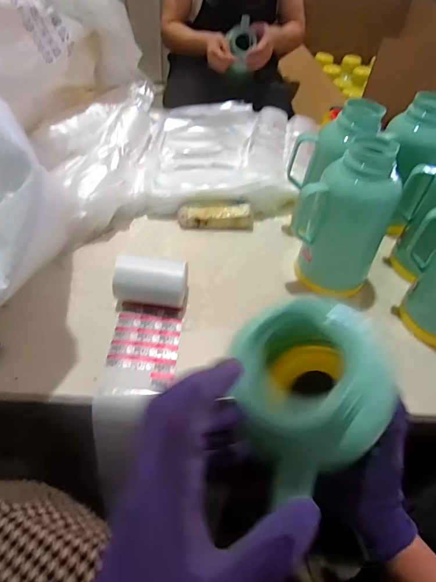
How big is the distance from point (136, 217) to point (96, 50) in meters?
0.396

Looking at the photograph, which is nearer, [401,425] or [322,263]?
[401,425]

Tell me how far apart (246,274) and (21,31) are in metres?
0.571

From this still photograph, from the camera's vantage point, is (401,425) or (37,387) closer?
(401,425)

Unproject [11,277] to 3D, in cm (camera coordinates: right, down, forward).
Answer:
(-23.3, -1.5, 44.9)

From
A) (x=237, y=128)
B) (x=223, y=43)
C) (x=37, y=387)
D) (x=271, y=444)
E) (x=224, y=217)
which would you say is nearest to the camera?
(x=271, y=444)

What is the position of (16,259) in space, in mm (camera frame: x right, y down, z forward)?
(-228, -35, 451)

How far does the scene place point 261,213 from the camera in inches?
33.93

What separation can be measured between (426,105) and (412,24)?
1167 millimetres

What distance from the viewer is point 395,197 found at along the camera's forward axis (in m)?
0.619

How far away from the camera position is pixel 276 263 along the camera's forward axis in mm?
779

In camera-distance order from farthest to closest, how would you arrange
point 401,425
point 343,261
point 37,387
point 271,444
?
point 343,261 → point 37,387 → point 401,425 → point 271,444

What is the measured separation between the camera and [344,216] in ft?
2.086

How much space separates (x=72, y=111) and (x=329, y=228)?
691 millimetres

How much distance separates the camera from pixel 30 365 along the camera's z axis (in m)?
0.606

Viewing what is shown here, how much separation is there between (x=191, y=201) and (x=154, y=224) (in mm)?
91

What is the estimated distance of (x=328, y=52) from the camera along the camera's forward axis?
1.602m

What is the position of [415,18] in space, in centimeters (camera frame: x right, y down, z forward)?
(78.2, -107.6, 157.7)

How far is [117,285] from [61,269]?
156mm

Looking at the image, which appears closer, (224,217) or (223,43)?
(224,217)

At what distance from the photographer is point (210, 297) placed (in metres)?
0.707

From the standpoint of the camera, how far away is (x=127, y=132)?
0.857 m

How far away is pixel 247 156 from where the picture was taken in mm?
894
